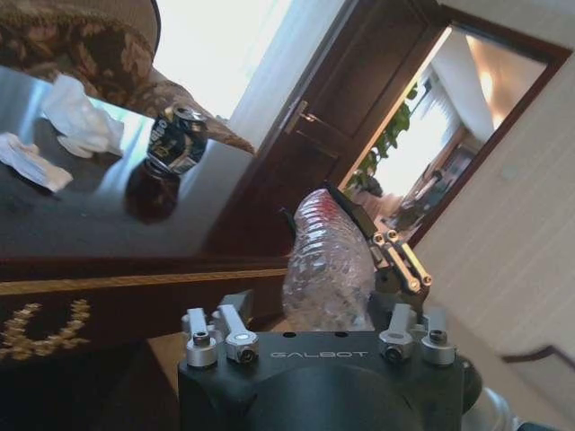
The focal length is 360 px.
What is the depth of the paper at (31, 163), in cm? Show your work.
Actual span ≈ 2.8 cm
Opposite edges: (23, 175), (39, 152)
Apparent span = √((39 - 23)² + (175 - 152)²) = 28 px
Depth = focal length × actual span / apparent span = 360 × 2.8 / 28 = 36.0 cm
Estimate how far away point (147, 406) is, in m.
1.023
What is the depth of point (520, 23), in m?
2.153
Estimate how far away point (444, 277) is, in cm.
236.9
